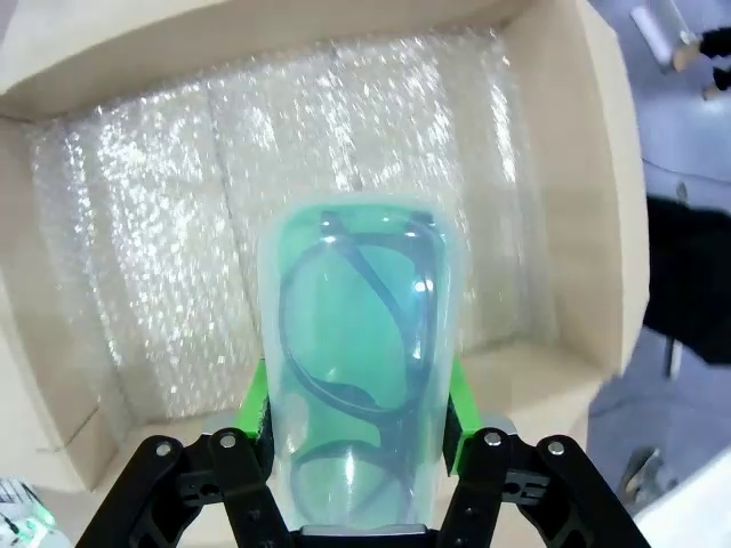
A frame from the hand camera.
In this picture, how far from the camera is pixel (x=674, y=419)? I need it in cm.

154.7

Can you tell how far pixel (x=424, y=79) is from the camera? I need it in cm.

27.2

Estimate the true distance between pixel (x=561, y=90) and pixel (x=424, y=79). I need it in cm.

9.8

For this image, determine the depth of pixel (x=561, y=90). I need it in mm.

230

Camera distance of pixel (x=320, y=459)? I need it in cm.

12.2

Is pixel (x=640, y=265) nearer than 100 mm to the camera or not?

No

